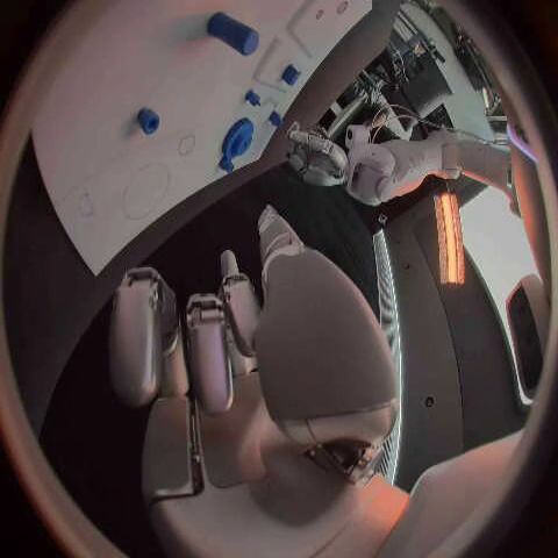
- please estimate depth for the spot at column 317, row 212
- About 141.5 cm.
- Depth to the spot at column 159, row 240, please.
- About 23.5 cm.
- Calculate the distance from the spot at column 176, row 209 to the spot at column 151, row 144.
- About 14.5 cm.
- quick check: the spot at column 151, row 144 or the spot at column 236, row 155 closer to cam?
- The spot at column 151, row 144.
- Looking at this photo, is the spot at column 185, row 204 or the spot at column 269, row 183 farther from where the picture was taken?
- The spot at column 269, row 183.
